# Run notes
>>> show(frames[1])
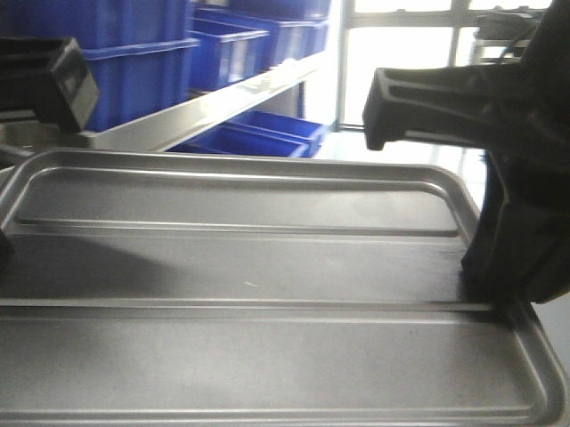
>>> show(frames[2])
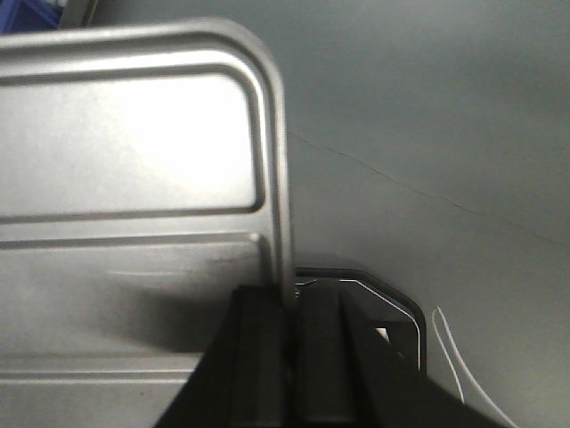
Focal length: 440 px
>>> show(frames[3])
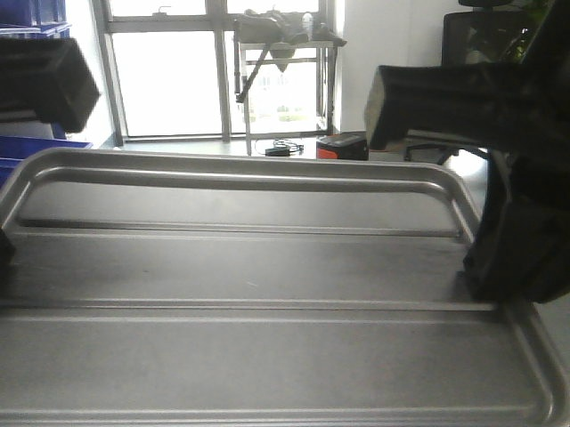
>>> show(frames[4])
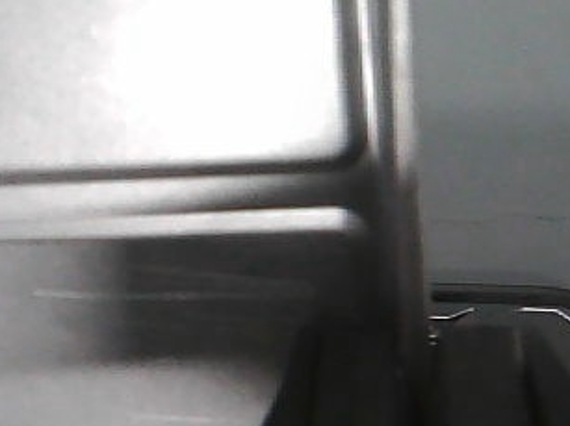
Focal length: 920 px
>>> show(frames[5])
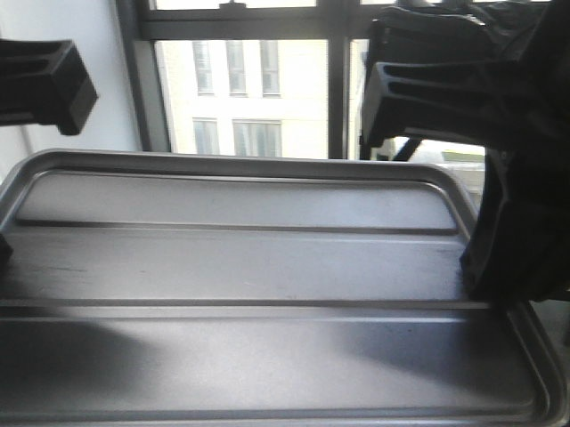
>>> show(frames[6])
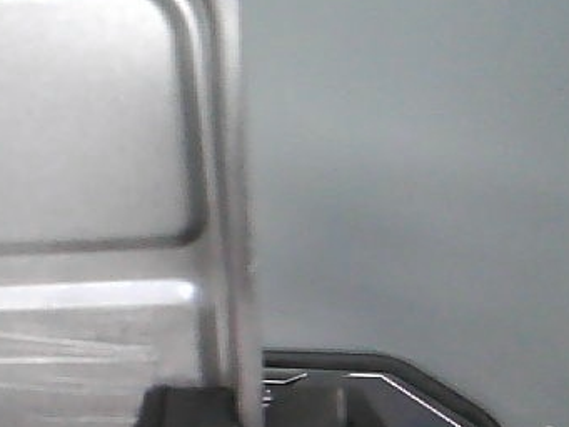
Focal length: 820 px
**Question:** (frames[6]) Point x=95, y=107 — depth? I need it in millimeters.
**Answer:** 116 millimetres from the camera.

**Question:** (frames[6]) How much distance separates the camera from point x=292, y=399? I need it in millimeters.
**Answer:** Approximately 108 millimetres.

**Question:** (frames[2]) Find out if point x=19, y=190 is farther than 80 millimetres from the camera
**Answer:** yes

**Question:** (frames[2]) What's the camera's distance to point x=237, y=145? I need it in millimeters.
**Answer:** The camera is 114 millimetres from point x=237, y=145.

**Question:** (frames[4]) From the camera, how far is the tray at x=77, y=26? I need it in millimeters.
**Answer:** The tray at x=77, y=26 sits about 127 millimetres away.

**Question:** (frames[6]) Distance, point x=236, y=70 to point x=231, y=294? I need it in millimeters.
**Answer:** It comes to 33 millimetres.

